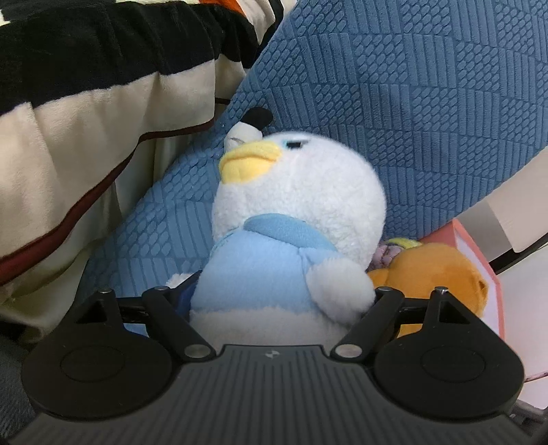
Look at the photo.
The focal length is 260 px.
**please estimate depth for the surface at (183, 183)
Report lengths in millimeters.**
258 millimeters

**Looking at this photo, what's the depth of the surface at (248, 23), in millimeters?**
231 millimeters

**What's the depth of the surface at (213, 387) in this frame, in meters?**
0.051 meters

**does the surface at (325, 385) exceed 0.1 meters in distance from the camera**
no

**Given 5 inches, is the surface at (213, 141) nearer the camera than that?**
no

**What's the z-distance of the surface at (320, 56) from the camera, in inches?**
9.5 inches

